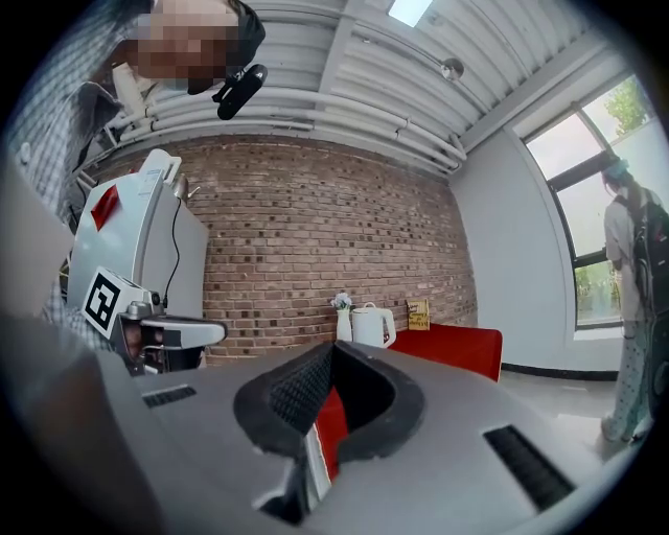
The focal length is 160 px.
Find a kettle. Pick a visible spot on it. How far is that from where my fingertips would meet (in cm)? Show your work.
Where the fingertips would meet: pixel (324, 339), depth ≈ 10.7 cm
Kettle: pixel (368, 318), depth ≈ 66.7 cm
Forward = object depth - fingertip depth = 66.7 - 10.7 = 56.0 cm
Right of the fingertips ≈ 15.6 cm
Down from the fingertips ≈ 17.8 cm
Straight-line distance = sqrt(forward^2 + right^2 + down^2) = sqrt(56.0^2 + 15.6^2 + 17.8^2) = 60.8 cm
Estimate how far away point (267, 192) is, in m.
1.06
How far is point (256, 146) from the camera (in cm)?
110.9
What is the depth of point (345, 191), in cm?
125.7
